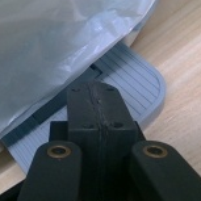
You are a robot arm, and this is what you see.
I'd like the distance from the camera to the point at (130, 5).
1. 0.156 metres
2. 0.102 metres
2
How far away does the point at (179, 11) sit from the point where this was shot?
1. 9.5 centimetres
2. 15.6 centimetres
2
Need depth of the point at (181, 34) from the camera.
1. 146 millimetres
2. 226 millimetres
1
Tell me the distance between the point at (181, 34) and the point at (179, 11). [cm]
1.8 centimetres.
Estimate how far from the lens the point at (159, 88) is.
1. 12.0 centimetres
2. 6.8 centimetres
1
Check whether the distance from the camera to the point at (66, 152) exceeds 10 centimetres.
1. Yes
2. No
2
